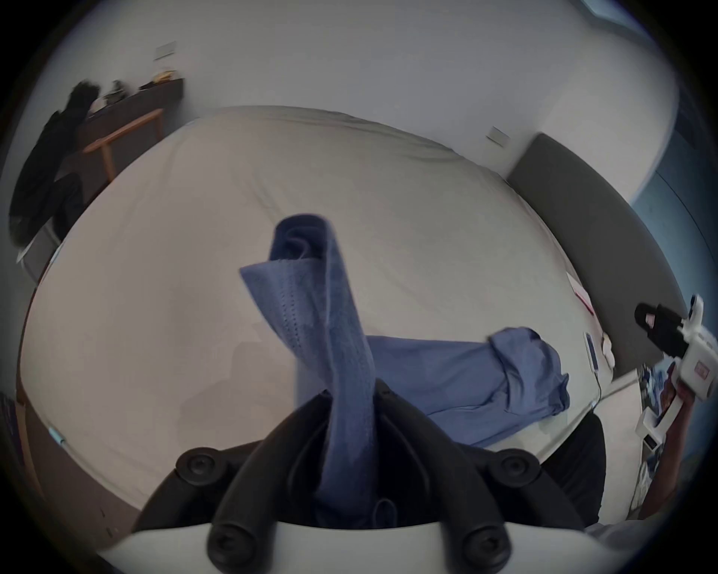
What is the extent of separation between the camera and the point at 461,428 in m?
0.204

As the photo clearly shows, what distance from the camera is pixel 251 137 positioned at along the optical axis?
0.528m

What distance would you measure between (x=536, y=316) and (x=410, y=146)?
2.835 feet

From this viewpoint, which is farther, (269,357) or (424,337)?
(424,337)

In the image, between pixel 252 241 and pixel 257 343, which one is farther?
pixel 252 241

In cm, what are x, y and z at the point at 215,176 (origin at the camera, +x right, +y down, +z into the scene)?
(-33.5, -26.0, 37.7)

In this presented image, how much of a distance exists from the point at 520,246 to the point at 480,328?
480mm

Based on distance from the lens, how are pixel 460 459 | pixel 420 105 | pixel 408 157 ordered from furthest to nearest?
pixel 420 105
pixel 408 157
pixel 460 459

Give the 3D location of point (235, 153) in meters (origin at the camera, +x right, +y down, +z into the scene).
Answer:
(-0.346, -0.374, 0.449)

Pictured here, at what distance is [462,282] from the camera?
383 millimetres

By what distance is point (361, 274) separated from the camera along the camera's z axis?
326 millimetres

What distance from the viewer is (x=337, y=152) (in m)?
0.571

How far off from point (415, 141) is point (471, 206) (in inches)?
23.48

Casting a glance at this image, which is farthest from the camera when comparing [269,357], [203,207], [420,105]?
[420,105]

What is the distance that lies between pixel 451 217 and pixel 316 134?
22.23 inches

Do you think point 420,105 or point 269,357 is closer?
point 269,357

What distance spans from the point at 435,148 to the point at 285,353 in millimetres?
1241

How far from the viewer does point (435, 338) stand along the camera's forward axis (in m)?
0.297

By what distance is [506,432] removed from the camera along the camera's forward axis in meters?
0.211

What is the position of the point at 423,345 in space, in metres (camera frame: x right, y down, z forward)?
(0.087, 0.079, 0.274)

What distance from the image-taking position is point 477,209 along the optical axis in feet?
2.050

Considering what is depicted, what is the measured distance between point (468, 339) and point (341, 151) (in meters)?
0.633

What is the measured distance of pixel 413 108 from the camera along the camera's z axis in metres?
0.901
